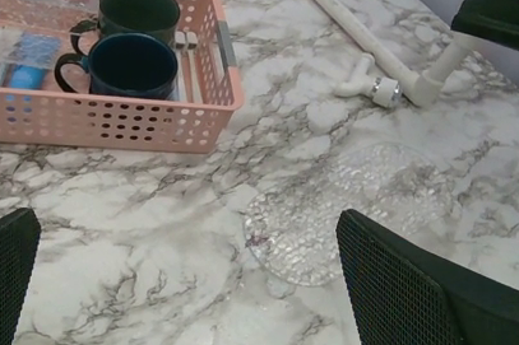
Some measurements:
> Ignoring the half of the frame that the navy mug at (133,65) is missing from, which half remains to look at, right or left?
left
> If the robot shifts sideways to the camera's left, does it go away from or toward the navy mug?
toward
> If the pink basket at (47,116) were nudged away from the picture's centre line, which way would it travel, left or right?
left
